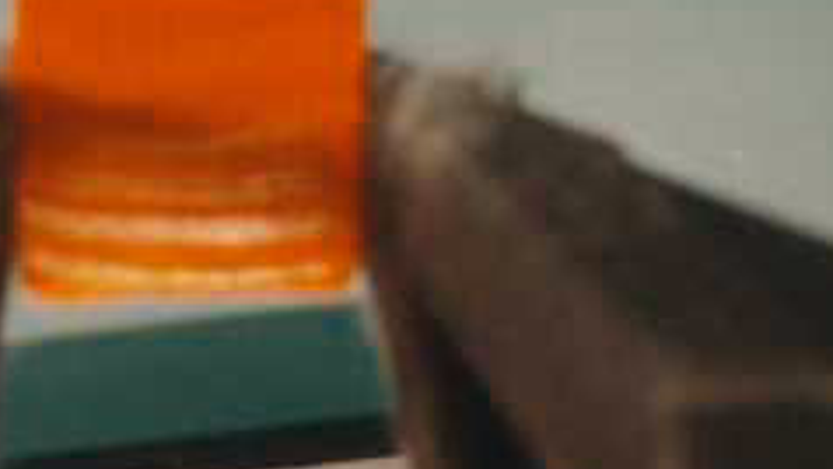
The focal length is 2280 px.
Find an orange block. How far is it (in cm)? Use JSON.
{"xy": [176, 64], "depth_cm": 14.1}
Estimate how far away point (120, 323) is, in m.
0.356
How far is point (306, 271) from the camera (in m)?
0.144
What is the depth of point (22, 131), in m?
0.146
